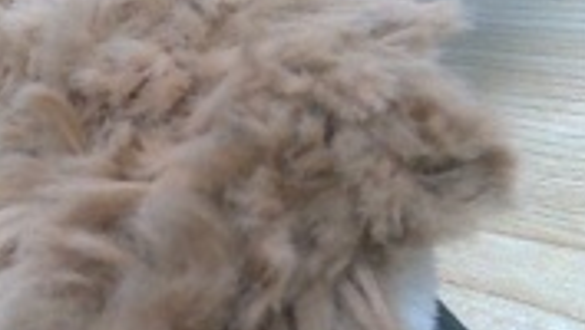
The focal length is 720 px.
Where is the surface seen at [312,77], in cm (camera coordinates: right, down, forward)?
(0.1, -0.8, 6.9)

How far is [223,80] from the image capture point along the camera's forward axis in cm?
6.8

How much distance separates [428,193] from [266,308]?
0.75 inches

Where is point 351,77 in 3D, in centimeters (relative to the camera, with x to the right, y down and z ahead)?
(0.5, -0.8, 6.9)

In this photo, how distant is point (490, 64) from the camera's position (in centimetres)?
17.7

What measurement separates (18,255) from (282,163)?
0.082ft

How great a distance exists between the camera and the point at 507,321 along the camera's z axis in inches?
5.12

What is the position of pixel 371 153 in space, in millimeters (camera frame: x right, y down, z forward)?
(7, -1, 68)

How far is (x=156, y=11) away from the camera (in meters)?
0.07

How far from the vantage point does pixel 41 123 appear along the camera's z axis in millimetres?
67

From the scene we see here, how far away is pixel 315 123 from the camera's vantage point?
67mm

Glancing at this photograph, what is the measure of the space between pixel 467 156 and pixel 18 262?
0.138 feet

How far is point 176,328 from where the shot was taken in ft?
0.19

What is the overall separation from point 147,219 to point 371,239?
0.02m

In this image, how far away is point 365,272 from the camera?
66mm

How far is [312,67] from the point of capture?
7.0cm
